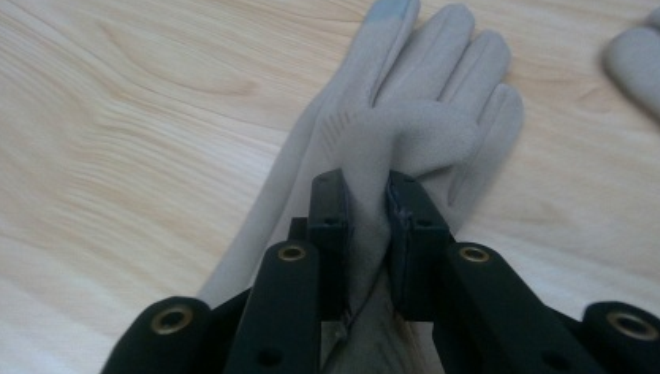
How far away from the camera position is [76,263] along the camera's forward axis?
117 millimetres

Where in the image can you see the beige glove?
(413, 97)

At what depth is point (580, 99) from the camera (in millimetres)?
140

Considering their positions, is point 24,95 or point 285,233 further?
point 24,95

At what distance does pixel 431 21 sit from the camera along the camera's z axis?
141 mm

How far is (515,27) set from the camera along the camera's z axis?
0.16 metres

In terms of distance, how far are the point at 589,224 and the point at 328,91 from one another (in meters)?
0.10

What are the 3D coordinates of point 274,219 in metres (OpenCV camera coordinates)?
(-0.017, 0.010, 0.104)

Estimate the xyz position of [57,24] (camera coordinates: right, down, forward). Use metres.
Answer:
(-0.141, -0.084, 0.176)

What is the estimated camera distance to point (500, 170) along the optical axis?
0.12m

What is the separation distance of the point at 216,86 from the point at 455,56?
0.10m

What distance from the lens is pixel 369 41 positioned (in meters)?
0.13

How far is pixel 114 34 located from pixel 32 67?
1.58 inches

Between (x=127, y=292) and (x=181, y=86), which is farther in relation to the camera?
(x=181, y=86)

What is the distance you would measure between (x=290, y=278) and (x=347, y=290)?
0.02m

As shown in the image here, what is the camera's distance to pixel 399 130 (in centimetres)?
9.8

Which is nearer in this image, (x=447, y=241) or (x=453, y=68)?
(x=447, y=241)

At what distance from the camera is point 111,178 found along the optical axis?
0.13m
